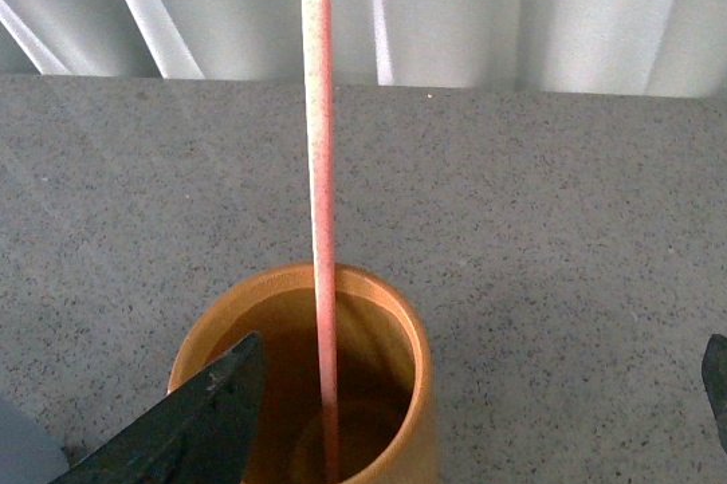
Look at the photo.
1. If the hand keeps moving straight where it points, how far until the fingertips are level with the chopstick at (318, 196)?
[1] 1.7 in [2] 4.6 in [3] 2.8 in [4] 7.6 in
[3]
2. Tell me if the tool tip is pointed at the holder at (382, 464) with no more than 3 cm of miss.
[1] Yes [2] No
[2]
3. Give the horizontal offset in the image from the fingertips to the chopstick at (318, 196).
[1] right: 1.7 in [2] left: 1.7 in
[2]
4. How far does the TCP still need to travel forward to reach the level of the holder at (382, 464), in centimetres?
1.8 cm
